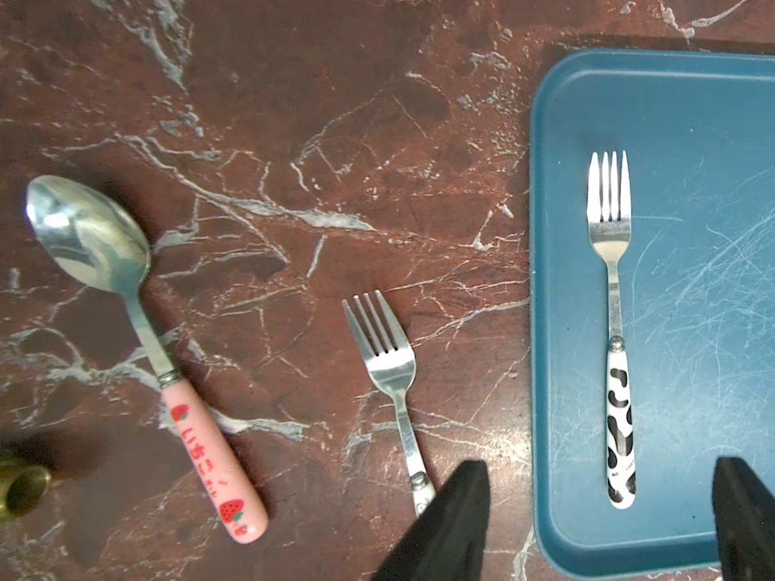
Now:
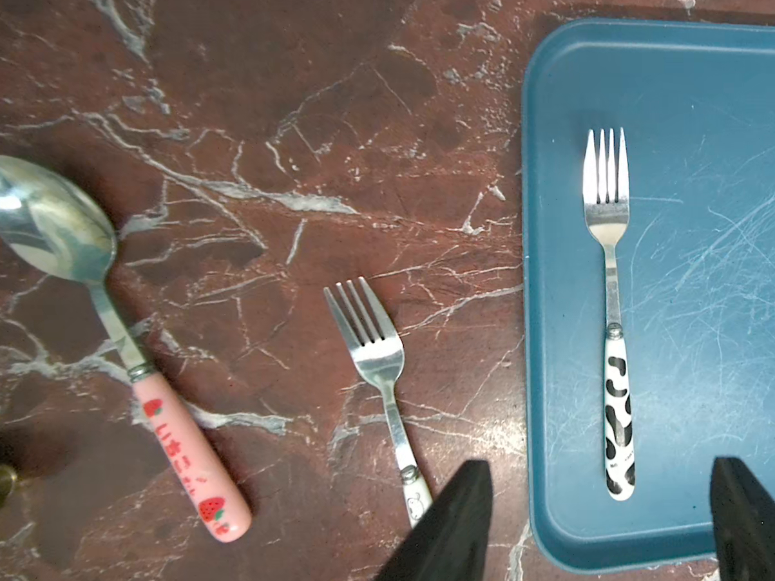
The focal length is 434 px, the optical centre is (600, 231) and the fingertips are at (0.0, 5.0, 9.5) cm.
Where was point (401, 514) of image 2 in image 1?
[410, 519]
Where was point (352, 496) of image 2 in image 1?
[364, 501]
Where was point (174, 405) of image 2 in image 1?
[199, 411]
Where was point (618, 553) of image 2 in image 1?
[619, 561]
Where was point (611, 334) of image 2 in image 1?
[613, 347]
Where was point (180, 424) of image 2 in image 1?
[204, 428]
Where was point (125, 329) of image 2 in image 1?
[156, 338]
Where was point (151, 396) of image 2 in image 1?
[178, 402]
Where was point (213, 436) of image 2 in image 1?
[234, 441]
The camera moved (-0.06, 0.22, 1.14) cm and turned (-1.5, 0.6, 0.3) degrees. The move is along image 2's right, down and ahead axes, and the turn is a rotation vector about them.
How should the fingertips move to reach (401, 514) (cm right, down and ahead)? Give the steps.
In image 1: (410, 519)
Lens distortion: small
Without the rotation = (410, 519) rotated by (1.5, -0.6, -0.3) degrees = (409, 505)
Parallax in y = 505 - 514 = -9 px, too small to triangulate
Depth ≈ 22.4 cm
Right of the camera ≈ -10.3 cm
Down from the camera ≈ 13.7 cm
Offset = (right, down, depth) - fingertips = (-10.3, 13.7, 22.4) - (0.0, 5.0, 9.5) = (-10.3, 8.7, 12.9) cm
Is that point where the fingertips would close? no
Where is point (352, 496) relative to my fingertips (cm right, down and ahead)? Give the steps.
In image 1: (364, 501)
Lens distortion: small
Without the rotation = (364, 501) rotated by (1.5, -0.6, -0.3) degrees = (363, 488)
Parallax in x = 363 - 352 = 11 px
Pixels from centre = 363 - 600 = -237 px
Depth = (focal length * move right - pixels from centre * move ahead) / parallax = (434 * (-0.06) - (-237) * 1.14) / 11 = (-26.04 - (-270.18)) / 11 = 244.14 / 11 = 22.2 cm
Right of the camera ≈ -12.7 cm
Down from the camera ≈ 12.8 cm
Offset = (right, down, depth) - fingertips = (-12.7, 12.8, 22.2) - (0.0, 5.0, 9.5) = (-12.7, 7.8, 12.7) cm
Is that point where the fingertips would close? no
